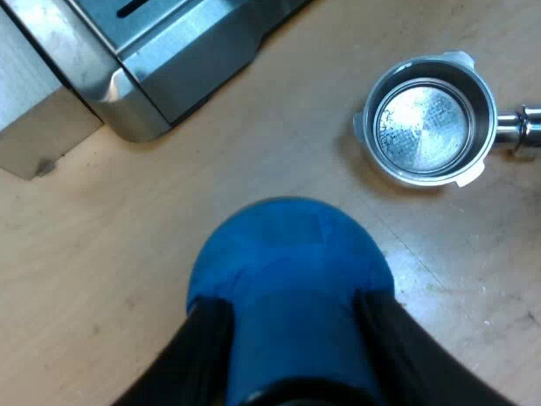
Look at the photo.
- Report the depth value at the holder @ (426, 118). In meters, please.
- Roughly 0.261 meters from the viewpoint.
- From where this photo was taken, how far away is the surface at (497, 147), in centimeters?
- It's about 27.1 centimeters away.
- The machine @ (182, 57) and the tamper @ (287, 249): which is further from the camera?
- The machine is the farther one.
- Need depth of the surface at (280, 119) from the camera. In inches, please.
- The depth is 11.4 inches.
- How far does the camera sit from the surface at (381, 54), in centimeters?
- Depth: 29.3 centimeters.
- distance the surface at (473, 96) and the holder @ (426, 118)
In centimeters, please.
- Straight line: 2.3 centimeters.
